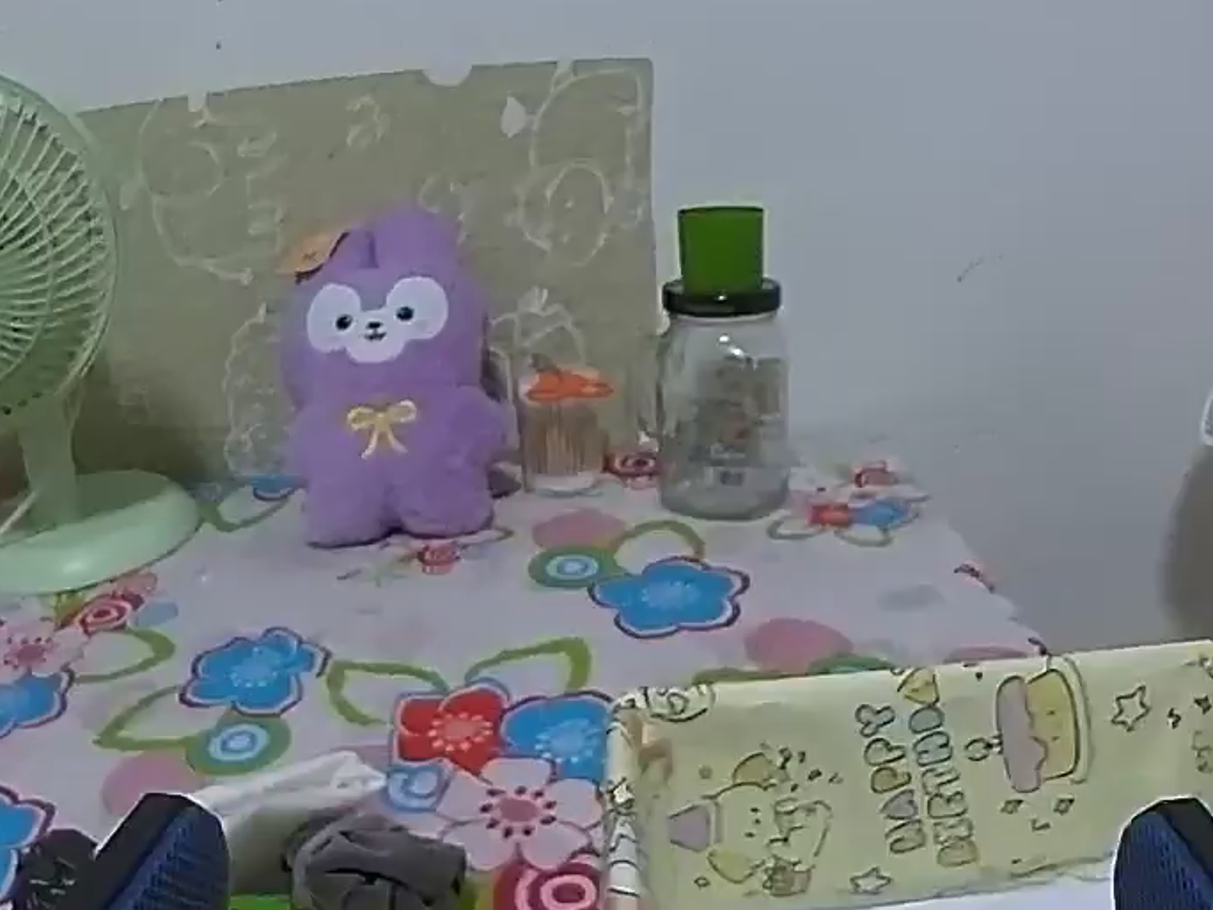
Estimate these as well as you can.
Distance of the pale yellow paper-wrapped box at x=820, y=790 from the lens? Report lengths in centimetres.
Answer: around 31.5 centimetres
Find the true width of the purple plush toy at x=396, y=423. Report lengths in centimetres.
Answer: around 12.7 centimetres
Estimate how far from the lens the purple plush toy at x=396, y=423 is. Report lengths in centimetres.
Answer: around 63.9 centimetres
